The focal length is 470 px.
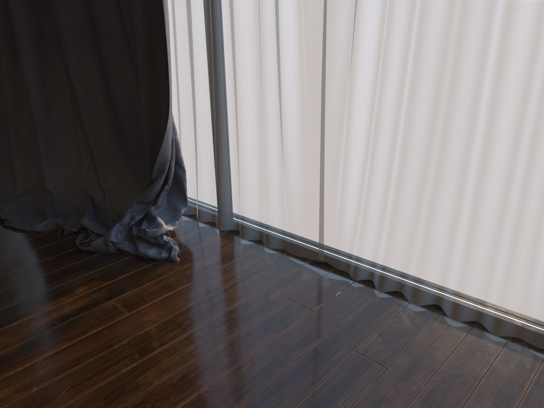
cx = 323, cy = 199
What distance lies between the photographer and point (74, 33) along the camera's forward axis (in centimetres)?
234

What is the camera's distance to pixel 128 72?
227 cm

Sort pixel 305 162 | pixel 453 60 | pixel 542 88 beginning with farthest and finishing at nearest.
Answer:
1. pixel 305 162
2. pixel 453 60
3. pixel 542 88

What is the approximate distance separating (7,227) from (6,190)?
0.38m

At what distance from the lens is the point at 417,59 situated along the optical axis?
5.07 ft

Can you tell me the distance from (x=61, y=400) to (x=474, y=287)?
142 centimetres

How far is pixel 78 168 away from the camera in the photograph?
8.58ft

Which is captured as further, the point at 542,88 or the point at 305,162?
the point at 305,162

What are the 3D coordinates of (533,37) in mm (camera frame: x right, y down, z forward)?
(628, -483, 1398)

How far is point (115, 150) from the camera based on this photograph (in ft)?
8.25

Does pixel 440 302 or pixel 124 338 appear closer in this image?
pixel 124 338

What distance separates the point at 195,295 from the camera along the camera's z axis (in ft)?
6.32

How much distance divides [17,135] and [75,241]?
2.85 feet

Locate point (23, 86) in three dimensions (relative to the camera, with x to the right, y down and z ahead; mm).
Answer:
(-1695, -638, 2639)

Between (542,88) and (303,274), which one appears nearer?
(542,88)

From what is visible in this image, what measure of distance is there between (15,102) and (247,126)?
151cm

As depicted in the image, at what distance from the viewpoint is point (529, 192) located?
151 cm

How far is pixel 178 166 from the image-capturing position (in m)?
2.41

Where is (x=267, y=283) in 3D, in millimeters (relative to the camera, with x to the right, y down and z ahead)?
(-242, 365, 2019)

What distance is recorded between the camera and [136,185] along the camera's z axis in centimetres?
252

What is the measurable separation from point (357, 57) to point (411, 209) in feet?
1.97

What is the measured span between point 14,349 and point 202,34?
1.45 meters

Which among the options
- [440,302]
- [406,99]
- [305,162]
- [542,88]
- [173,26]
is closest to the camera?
[542,88]
